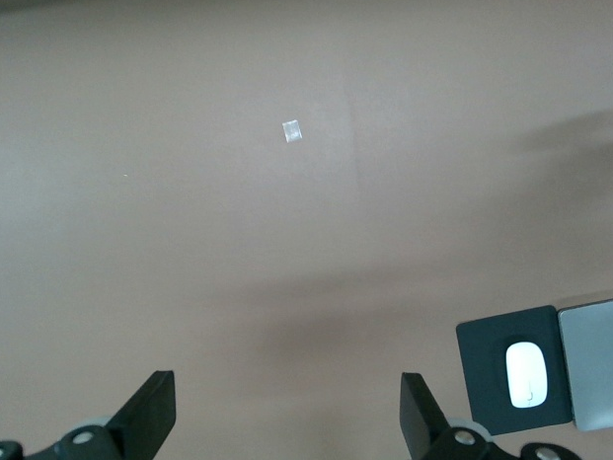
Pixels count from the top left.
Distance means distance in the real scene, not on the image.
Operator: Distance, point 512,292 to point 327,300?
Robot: About 29.9 centimeters, straight-line.
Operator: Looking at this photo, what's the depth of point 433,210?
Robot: Its depth is about 59.9 centimeters.
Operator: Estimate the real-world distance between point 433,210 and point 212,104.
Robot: Roughly 38.5 centimeters.
